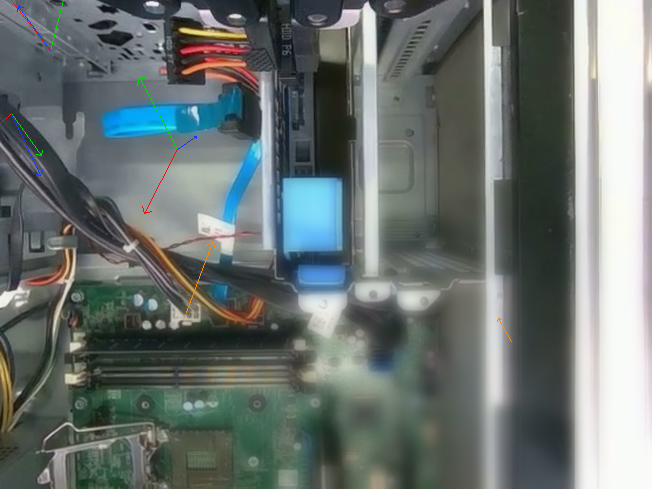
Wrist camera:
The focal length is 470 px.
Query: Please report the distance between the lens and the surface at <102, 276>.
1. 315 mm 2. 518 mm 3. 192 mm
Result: 1. 315 mm
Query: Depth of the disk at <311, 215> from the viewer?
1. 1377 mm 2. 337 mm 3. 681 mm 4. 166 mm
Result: 4. 166 mm
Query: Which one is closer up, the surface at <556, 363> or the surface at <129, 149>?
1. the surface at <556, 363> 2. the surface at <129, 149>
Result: 1. the surface at <556, 363>
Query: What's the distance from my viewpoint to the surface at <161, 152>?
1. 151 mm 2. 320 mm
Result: 2. 320 mm
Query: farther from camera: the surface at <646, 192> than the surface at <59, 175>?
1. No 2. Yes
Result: 2. Yes
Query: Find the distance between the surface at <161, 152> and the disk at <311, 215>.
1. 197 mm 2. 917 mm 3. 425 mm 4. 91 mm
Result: 1. 197 mm
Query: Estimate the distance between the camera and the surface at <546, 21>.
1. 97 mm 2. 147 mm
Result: 2. 147 mm
